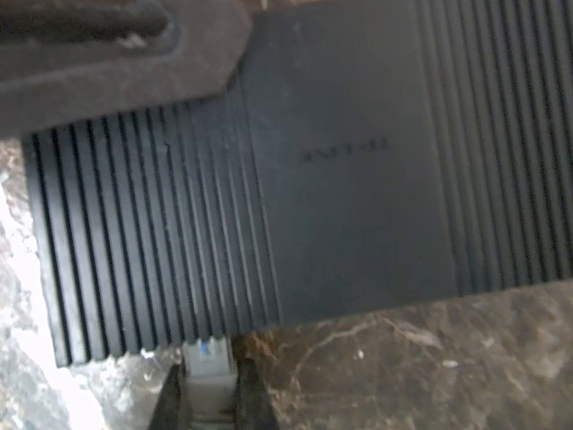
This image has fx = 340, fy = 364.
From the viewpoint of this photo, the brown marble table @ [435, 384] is 11 centimetres away.
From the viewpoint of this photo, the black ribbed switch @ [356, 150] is 8 centimetres away.
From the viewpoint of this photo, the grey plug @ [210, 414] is 8 centimetres away.
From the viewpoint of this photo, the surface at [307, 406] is 11 centimetres away.
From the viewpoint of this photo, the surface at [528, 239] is 8 centimetres away.
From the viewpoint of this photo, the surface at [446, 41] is 8 centimetres away.
